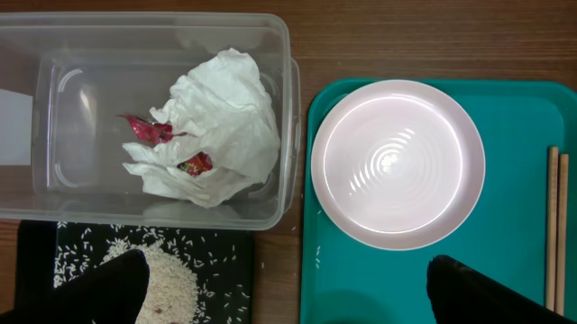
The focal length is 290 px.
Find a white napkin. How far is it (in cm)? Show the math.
Location: (217, 109)
Edges: (143, 179), (269, 100)
Apparent span = sqrt((269 - 143)^2 + (179 - 100)^2) = 149 px
True span: about 15.8 cm
Depth = focal length * true span / apparent span = 290 * 15.8 / 149 = 30.8 cm
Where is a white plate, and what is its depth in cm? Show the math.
Location: (398, 157)
Edges: (311, 165), (484, 165)
Apparent span = 484 - 311 = 173 px
True span: about 18.4 cm
Depth = focal length * true span / apparent span = 290 * 18.4 / 173 = 30.8 cm
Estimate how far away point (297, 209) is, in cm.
34.7
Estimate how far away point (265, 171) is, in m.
0.32
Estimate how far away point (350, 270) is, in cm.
34.0
